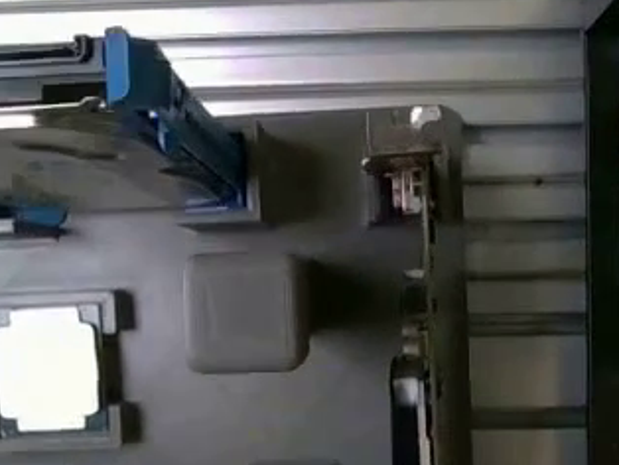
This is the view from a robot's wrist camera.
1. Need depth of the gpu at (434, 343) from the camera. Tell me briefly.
I'd say 25 cm.
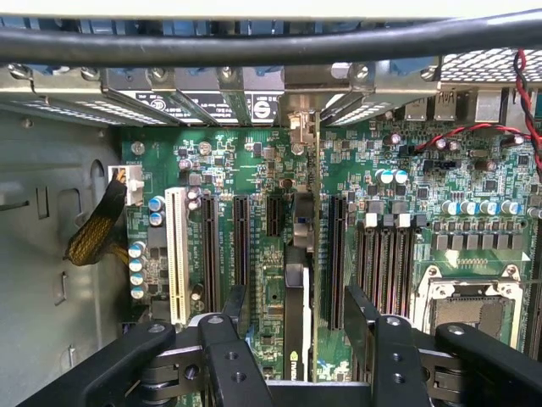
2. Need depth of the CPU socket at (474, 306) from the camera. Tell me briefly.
I'd say 23 cm.
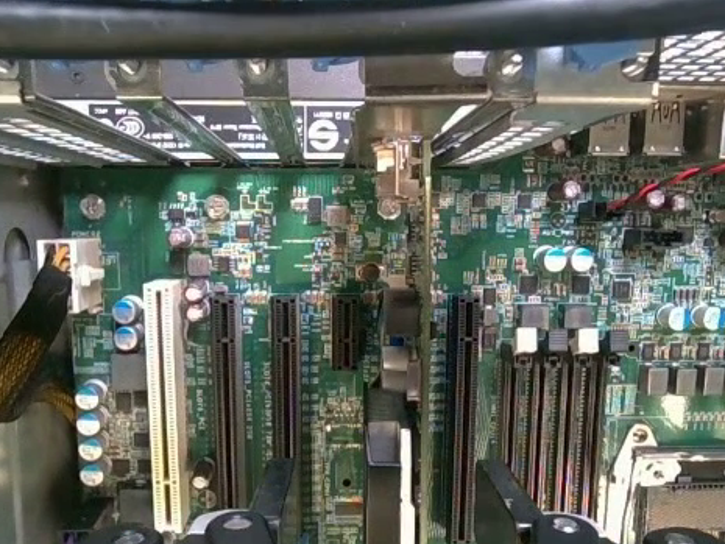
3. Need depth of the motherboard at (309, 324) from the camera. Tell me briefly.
I'd say 21 cm.
